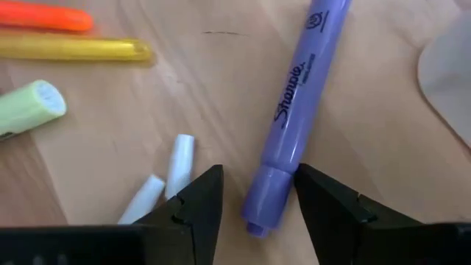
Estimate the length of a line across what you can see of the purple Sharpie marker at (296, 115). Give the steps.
True size ≈ 1.6 cm
Edges: (277, 109), (312, 121)
Apparent size = √((312 - 277)² + (121 - 109)²) = 37 px
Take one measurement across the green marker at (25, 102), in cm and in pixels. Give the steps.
True size ≈ 1.8 cm
Edges: (19, 88), (35, 126)
Apparent size = √((35 - 19)² + (126 - 88)²) = 41 px
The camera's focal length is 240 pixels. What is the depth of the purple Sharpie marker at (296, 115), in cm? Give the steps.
Depth = focal length · true size / apparent size = 240 · 1.6 / 37 = 10.4 cm
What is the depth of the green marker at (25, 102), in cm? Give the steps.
Depth = focal length · true size / apparent size = 240 · 1.8 / 41 = 10.5 cm
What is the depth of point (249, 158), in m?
0.112
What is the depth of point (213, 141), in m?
0.114
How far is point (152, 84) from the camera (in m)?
0.119
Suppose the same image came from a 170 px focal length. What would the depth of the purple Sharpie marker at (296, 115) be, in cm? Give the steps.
Depth = focal length · true size / apparent size = 170 · 1.6 / 37 = 7.4 cm
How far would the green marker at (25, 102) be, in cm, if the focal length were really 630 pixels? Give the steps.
Depth = focal length · true size / apparent size = 630 · 1.8 / 41 = 27.7 cm
